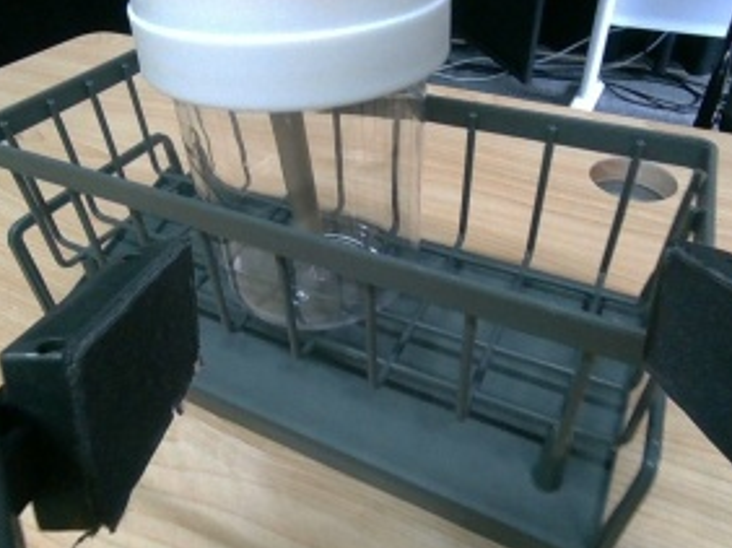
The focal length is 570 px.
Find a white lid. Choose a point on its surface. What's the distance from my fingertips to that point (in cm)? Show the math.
Where the fingertips would meet: at (409, 276), depth ≈ 11.2 cm
White lid: at (286, 24), depth ≈ 11.8 cm
Forward = object depth - fingertip depth = 11.8 - 11.2 = 0.6 cm
Right of the fingertips ≈ -2.5 cm
Down from the fingertips ≈ -5.2 cm
Straight-line distance = sqrt(forward^2 + right^2 + down^2) = sqrt(0.6^2 + (-2.5)^2 + (-5.2)^2) = 5.8 cm
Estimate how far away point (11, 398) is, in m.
0.06
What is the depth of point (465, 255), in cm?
22.8
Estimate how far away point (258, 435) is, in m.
0.21
